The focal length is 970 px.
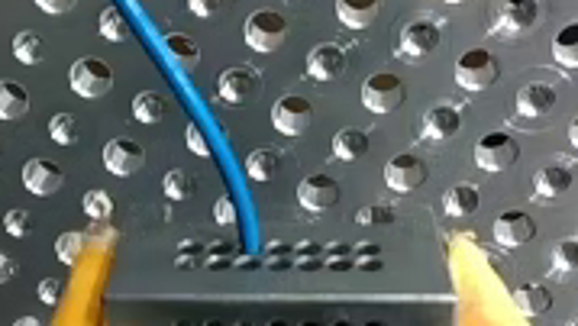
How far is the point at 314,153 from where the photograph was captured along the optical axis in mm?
216

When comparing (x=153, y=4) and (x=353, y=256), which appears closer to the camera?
(x=353, y=256)

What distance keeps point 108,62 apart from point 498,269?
101mm

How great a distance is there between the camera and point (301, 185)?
22.1 cm

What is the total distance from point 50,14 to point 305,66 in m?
0.055

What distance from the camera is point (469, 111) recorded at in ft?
0.688

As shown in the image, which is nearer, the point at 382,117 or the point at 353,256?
the point at 353,256

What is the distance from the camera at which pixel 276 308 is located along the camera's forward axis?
11.0cm

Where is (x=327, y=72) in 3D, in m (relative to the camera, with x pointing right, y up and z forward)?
(0.008, 0.019, 0.208)

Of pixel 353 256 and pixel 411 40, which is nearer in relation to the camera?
pixel 353 256

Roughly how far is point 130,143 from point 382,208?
0.060 metres

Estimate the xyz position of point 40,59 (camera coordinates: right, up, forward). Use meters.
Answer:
(-0.054, 0.022, 0.209)

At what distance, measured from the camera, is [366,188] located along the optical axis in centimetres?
21.9

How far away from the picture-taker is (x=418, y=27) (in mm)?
205

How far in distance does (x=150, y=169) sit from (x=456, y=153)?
0.225ft

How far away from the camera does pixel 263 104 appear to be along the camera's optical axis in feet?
0.692

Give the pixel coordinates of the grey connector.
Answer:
(279, 292)

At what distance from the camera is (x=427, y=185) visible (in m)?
0.218
